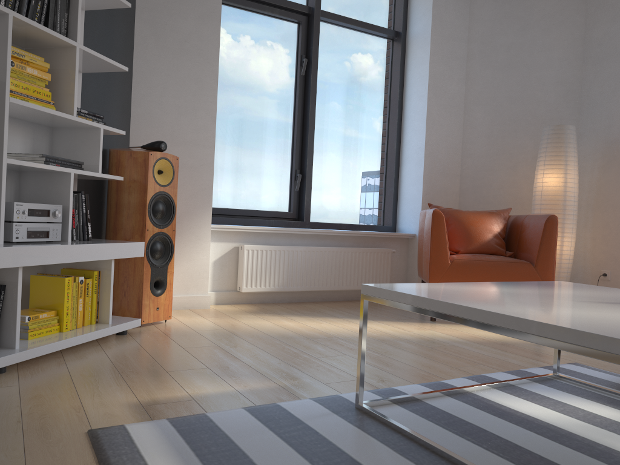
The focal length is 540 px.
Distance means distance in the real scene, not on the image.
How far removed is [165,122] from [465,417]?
8.99 feet

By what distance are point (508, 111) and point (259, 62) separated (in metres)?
2.30

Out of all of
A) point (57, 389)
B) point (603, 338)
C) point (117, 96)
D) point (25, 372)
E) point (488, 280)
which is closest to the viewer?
point (603, 338)

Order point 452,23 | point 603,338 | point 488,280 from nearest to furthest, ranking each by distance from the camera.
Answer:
point 603,338
point 488,280
point 452,23

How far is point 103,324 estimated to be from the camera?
9.00 ft

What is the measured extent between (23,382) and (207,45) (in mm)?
2601

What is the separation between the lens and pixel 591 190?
182 inches

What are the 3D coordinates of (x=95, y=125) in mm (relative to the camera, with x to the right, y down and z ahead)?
(-1084, -541, 2719)

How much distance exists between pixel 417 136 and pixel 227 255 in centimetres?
208

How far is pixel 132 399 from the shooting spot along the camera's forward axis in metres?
1.88

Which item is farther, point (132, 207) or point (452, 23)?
point (452, 23)

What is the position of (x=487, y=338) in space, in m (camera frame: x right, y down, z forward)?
(1.09, 0.65, 3.28)

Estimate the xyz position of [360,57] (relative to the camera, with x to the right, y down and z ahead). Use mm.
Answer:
(468, -1624, 4975)

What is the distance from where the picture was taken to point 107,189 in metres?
3.26

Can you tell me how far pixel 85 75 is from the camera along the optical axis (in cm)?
309

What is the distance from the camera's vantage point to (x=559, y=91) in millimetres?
4798

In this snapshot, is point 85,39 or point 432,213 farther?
point 432,213

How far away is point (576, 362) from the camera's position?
277cm

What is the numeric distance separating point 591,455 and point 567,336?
62 centimetres

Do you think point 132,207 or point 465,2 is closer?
point 132,207

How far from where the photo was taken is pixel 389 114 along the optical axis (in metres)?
5.16

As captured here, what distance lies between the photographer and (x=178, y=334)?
2.95 meters

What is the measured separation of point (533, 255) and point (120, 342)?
2.76 meters
